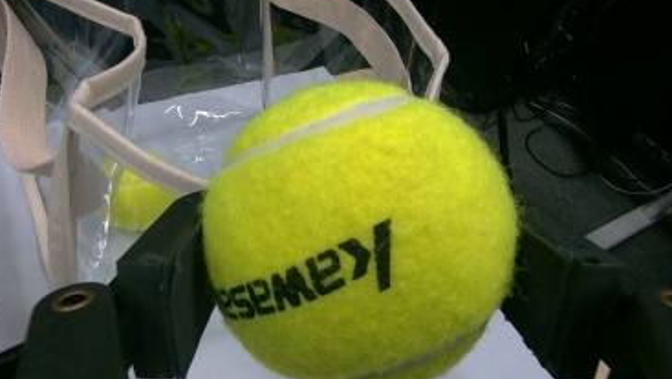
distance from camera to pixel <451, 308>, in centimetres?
6.7 cm.
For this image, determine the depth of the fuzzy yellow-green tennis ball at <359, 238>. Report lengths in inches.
2.5 in.
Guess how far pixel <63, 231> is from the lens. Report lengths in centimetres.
16.8 cm.
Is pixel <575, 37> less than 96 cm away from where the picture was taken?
No.
